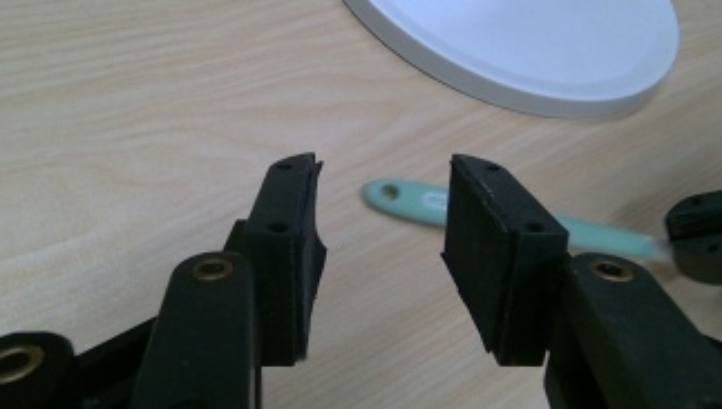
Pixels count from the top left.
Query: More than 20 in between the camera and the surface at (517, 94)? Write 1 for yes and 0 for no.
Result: 0
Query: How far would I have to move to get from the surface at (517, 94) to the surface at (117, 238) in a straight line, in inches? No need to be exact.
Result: 7 in
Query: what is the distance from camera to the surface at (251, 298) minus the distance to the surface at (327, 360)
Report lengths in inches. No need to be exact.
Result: -3 in
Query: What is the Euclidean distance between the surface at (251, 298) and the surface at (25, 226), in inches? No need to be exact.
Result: 5 in
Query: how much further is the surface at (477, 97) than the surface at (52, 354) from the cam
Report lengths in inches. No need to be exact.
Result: 6 in
